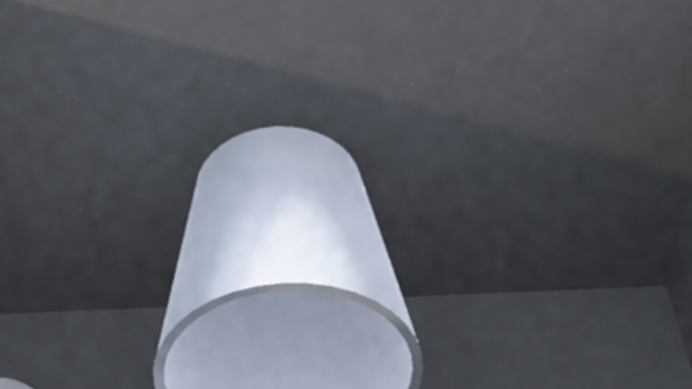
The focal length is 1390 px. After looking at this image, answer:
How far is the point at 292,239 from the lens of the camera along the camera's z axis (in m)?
0.382

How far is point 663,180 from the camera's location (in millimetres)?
485

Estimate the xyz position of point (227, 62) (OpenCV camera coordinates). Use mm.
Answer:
(-37, -41, 435)

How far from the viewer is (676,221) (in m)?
0.500

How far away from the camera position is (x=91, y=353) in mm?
498

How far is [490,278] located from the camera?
1.689 feet

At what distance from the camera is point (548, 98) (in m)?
0.455

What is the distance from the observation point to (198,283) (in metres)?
0.379

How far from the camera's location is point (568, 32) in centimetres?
43.6

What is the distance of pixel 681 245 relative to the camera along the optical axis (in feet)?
1.653
